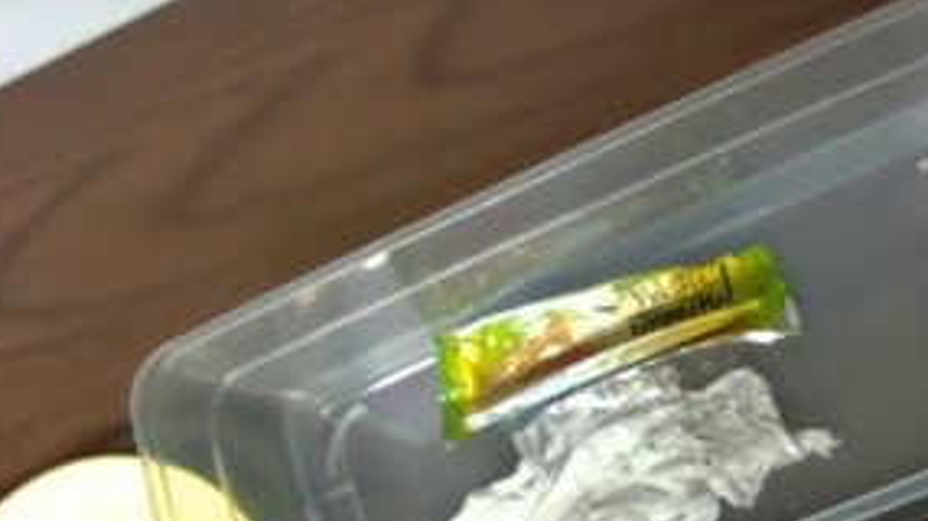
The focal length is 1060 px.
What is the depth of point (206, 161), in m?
0.49
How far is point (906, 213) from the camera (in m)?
0.39
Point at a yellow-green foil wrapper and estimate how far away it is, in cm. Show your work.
Pixel: (545, 346)
Edges: (441, 388), (782, 280)
Span in pixels = √((782 − 441)² + (388 − 280)²) = 358 px
Physical span ≈ 13.4 cm
Distance from the camera = focal length × physical span ÷ span in pixels = 1060 × 13.4 ÷ 358 = 39.7 cm
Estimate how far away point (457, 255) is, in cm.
38.0
